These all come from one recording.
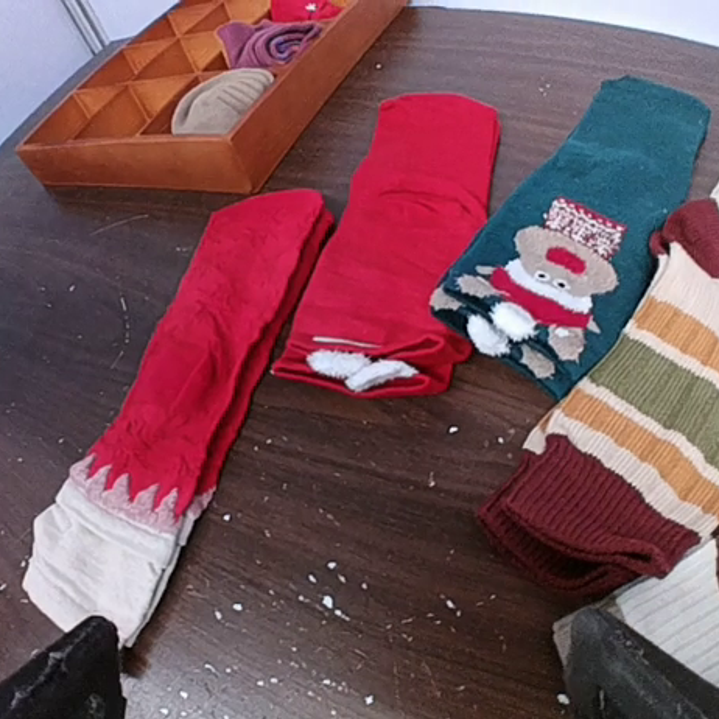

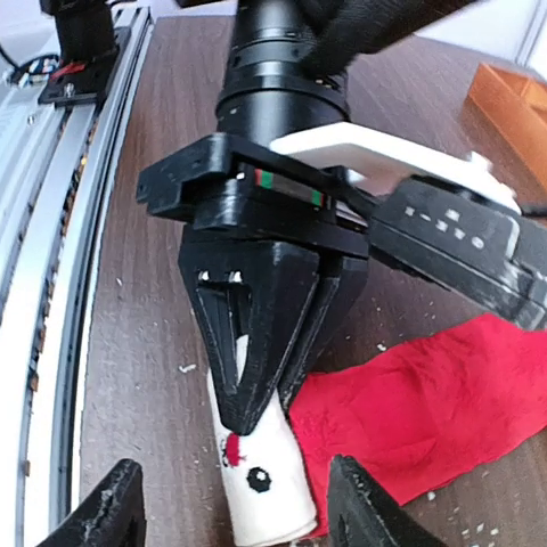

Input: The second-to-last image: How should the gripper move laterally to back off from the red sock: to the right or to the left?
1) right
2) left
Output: 1
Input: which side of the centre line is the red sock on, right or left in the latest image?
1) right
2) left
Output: 1
